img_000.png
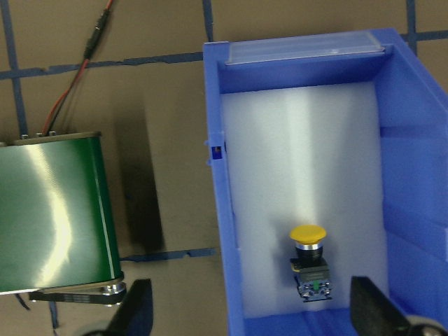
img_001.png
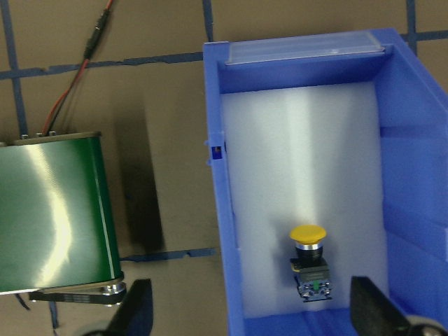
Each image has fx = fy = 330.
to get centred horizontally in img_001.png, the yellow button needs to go left.
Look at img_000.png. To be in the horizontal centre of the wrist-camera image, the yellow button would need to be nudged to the left.
